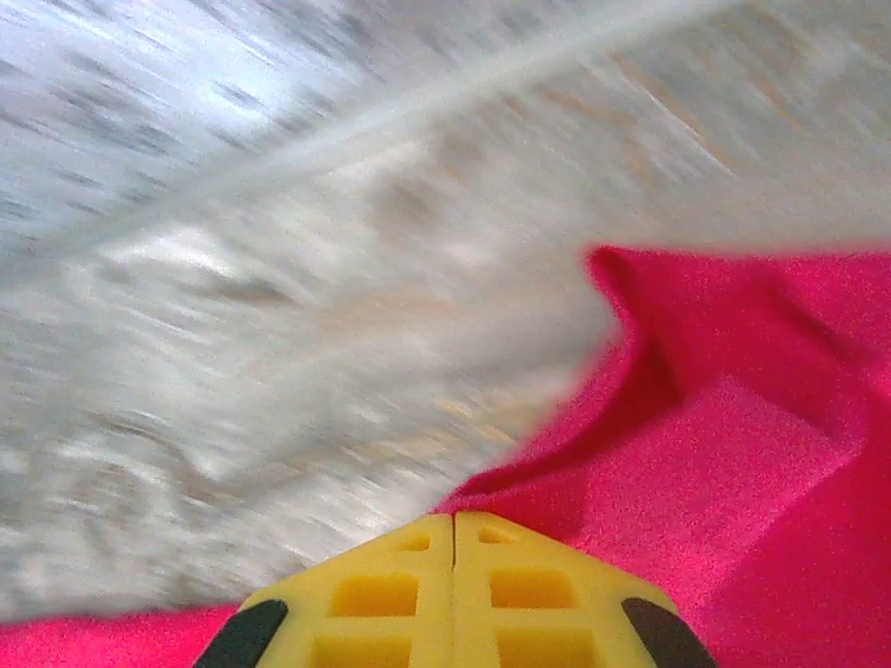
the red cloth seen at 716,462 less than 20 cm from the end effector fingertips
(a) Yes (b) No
(a) Yes
